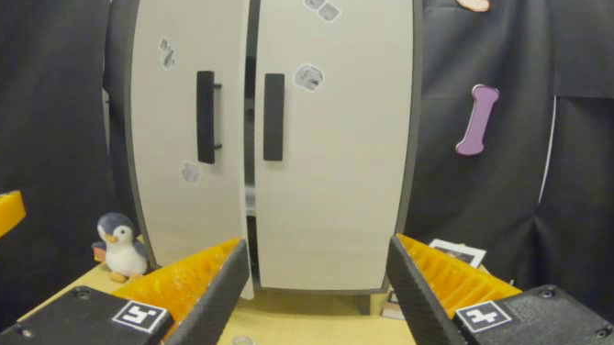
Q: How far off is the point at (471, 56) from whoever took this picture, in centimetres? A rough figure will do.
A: 85 cm
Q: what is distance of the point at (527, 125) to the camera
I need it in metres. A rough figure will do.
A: 0.88 m
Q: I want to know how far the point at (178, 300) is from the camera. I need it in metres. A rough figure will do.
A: 0.09 m
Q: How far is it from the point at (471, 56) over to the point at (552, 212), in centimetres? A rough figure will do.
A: 79 cm
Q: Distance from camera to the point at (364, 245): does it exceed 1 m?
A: No
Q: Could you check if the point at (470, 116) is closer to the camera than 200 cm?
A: Yes
